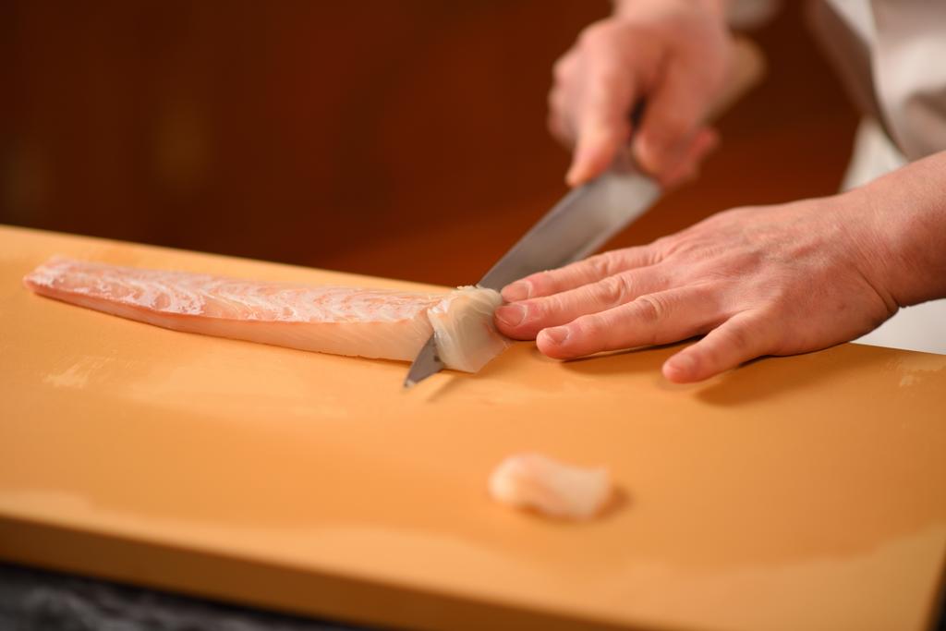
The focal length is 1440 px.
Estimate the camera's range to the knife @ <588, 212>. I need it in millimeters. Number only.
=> 659
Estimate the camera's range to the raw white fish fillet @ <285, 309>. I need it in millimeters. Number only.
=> 550
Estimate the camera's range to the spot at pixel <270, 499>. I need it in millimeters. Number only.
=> 462
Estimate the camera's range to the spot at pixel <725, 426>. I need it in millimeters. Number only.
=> 502
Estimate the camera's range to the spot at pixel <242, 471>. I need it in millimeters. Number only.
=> 474
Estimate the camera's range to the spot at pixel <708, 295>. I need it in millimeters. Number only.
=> 546
